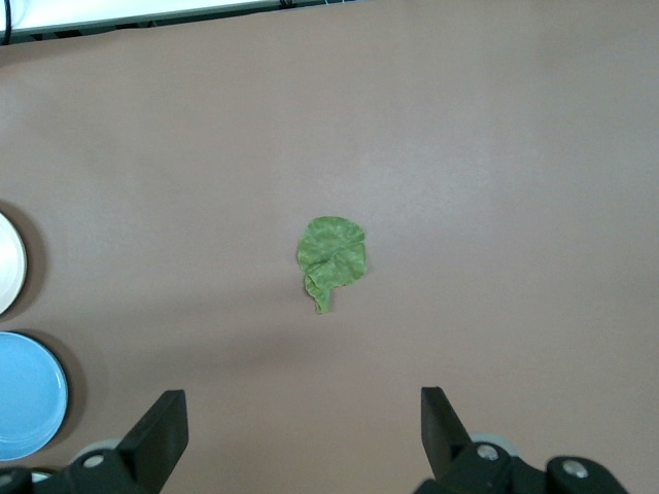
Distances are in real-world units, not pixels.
Query: What's the distance between the spot at (246, 237) and the spot at (244, 293)? Tell me briefly.
Result: roughly 8.8 cm
Query: From where this photo was taken, how far away is the spot at (382, 174)? Answer in a sentence.
Result: It's roughly 60.8 cm from the lens.
Query: Estimate the camera's range to the spot at (180, 324). Answer in a sentence.
Result: I'd say 62.1 cm.
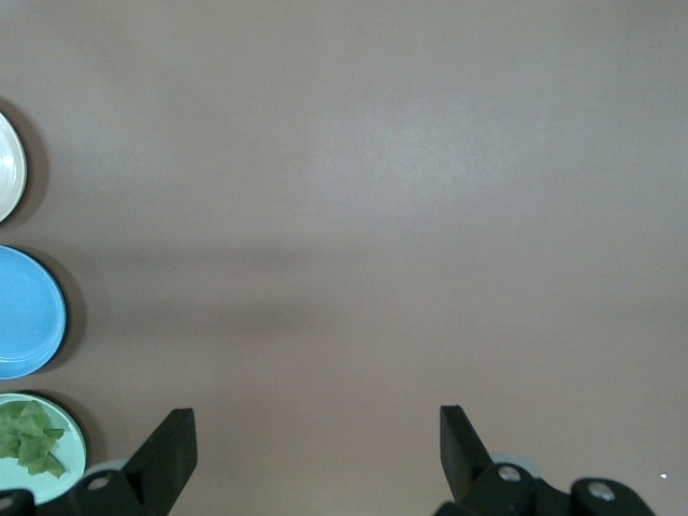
Query: What's the distance between the spot at (415, 321) and the spot at (553, 256)? Tell me briefly.
Result: roughly 22.2 cm
Query: From where this photo was taken, how far away is the spot at (514, 373)? Answer in a sentence.
Result: It's roughly 63.1 cm from the lens.
Query: Estimate the camera's range to the spot at (415, 321). Answer in a sentence.
Result: I'd say 61.7 cm.
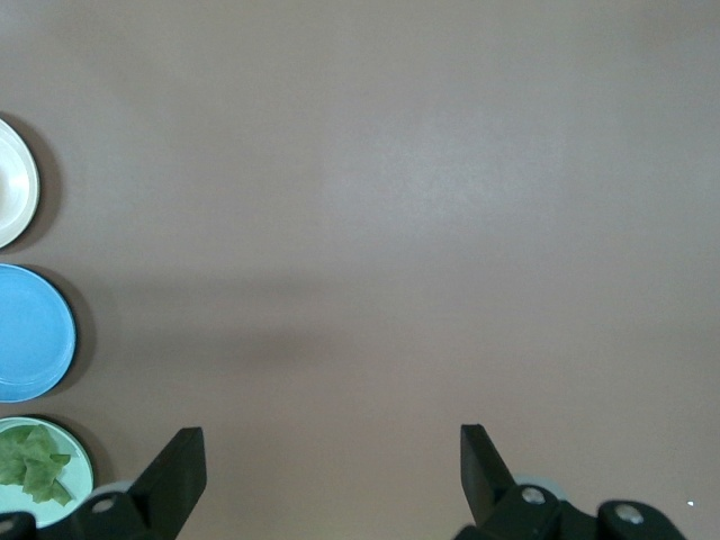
Query: What's the distance between the spot at (74, 196) and the spot at (551, 451)? Tell me briefly.
Result: roughly 78.8 cm
Query: From where this photo was taken, how far away is the spot at (442, 295)? Answer in a sentence.
Result: It's roughly 62.4 cm from the lens.
Query: Estimate the camera's range to the spot at (108, 97). Answer in a sentence.
Result: I'd say 58.9 cm.
